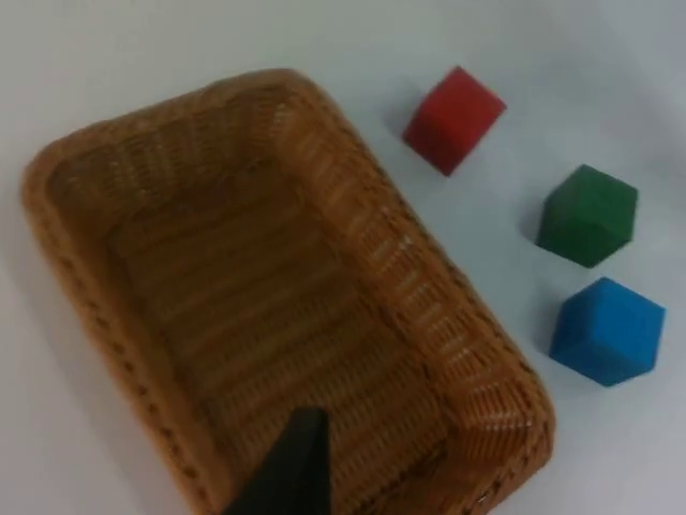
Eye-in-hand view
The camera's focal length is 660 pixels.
Is there a red cube in view? Return a boolean.
True

Work out how far the point at (598, 396) is from the camera's viewpoint. Measure in cm. Answer in a sentence.
The camera is 46.6 cm from the point at (598, 396).

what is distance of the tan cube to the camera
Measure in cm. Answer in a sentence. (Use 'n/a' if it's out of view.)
n/a

Any basket in view? Return a boolean.
True

